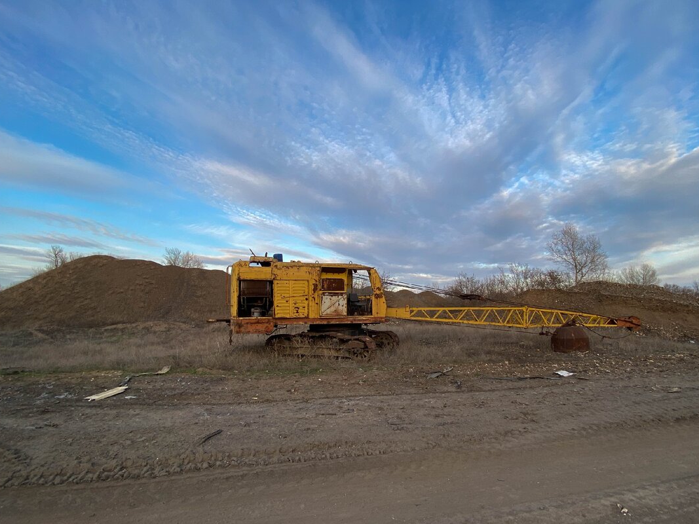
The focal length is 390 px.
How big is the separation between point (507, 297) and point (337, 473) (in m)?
31.8

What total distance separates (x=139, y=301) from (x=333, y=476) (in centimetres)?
3504

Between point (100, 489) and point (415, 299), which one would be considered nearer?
point (100, 489)

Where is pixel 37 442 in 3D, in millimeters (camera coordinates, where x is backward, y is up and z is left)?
(-4902, -2227, 3838)

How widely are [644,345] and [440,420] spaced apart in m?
12.5

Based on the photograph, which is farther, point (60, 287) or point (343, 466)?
point (60, 287)

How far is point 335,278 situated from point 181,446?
8.02 m

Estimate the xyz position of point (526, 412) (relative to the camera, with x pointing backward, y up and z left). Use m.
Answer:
(-5.85, -2.31, -2.72)

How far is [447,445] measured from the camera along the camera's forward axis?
15.3ft

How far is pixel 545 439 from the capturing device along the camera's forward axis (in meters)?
4.81

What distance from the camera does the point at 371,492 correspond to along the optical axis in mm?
3605

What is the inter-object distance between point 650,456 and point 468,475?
2243 millimetres

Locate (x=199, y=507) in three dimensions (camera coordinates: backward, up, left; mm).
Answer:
(-3429, -2147, 1306)

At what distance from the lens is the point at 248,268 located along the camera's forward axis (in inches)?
471

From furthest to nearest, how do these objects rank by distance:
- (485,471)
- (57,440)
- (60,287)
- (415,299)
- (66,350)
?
1. (415,299)
2. (60,287)
3. (66,350)
4. (57,440)
5. (485,471)

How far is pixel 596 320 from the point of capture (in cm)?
1417

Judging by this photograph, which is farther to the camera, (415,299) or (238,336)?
(415,299)

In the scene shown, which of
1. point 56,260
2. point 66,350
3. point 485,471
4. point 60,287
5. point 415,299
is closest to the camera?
point 485,471

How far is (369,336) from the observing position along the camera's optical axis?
12536mm

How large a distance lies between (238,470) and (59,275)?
1569 inches

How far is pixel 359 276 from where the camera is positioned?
13128mm

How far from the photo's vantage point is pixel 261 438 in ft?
16.2

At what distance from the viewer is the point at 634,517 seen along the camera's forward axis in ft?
10.3
